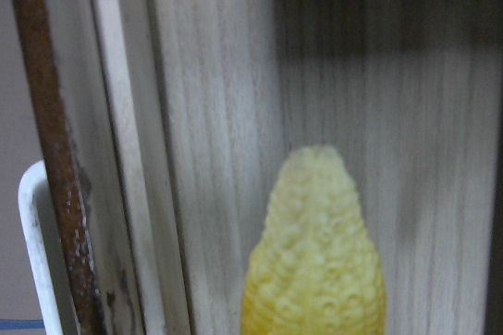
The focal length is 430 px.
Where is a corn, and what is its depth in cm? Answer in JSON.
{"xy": [314, 291], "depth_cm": 14.4}
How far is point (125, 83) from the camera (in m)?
0.152
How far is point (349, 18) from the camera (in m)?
0.184
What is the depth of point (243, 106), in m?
0.187
